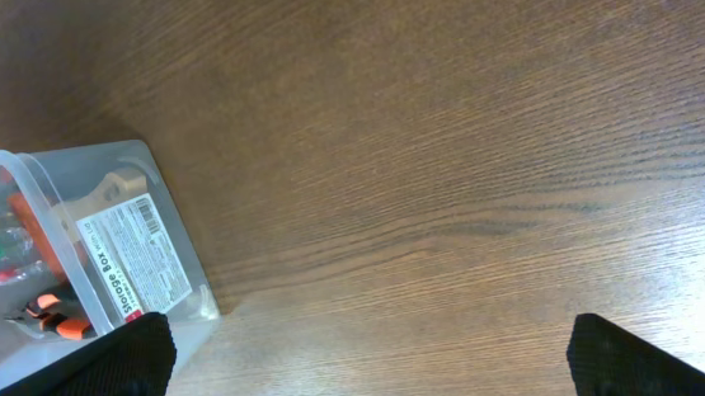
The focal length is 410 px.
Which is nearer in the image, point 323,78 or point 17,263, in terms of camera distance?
point 323,78

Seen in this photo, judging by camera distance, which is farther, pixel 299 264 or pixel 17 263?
pixel 17 263

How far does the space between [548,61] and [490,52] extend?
0.098ft

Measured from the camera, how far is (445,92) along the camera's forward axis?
232 millimetres

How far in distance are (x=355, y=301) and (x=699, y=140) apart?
22.6 centimetres

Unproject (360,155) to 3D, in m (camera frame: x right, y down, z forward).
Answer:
(0.005, -0.027, 0.263)

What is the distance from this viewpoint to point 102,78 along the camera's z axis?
1.033 feet

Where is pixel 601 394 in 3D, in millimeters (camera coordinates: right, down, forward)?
(50, 40, 82)

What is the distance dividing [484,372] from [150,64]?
31.9 centimetres

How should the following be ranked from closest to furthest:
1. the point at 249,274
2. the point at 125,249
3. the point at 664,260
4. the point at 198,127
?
1. the point at 664,260
2. the point at 125,249
3. the point at 198,127
4. the point at 249,274

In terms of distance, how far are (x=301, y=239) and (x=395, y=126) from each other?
0.109 meters

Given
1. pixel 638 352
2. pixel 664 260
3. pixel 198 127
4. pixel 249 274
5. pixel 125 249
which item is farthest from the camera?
pixel 249 274

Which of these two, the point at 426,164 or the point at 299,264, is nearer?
the point at 426,164

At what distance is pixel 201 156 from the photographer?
306mm

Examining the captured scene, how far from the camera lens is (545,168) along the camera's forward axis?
227 millimetres

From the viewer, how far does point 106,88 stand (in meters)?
0.316

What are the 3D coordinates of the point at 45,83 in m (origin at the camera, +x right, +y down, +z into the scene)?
(-0.248, -0.093, 0.336)

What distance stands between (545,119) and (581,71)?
2.9cm

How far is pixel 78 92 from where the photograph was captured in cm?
32.7

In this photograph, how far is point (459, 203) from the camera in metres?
0.251

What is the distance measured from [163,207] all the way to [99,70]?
0.375 ft

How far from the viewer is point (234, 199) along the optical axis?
0.308 metres

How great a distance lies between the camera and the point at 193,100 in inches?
11.52
